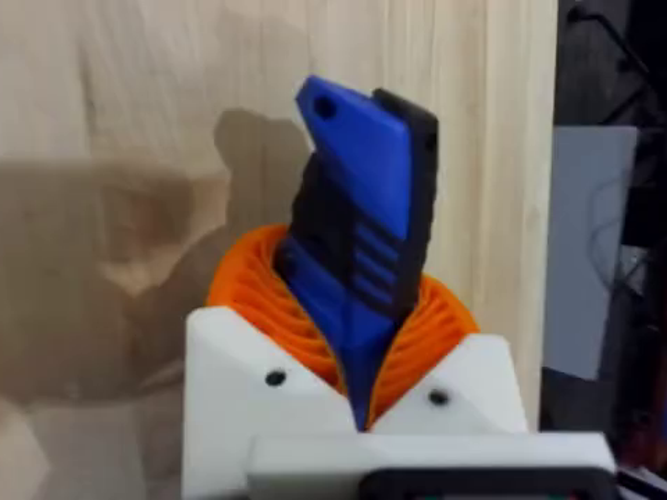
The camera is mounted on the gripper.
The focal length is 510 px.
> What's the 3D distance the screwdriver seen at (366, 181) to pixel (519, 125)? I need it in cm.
24.8 cm.
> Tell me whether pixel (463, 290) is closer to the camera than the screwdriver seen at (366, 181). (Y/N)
N.
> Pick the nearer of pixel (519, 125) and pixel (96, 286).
Pixel (96, 286).
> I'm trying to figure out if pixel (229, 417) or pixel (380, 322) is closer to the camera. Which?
Pixel (229, 417).
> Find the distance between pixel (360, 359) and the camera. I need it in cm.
17.7 cm.
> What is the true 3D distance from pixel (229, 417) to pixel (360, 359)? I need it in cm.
6.8 cm.
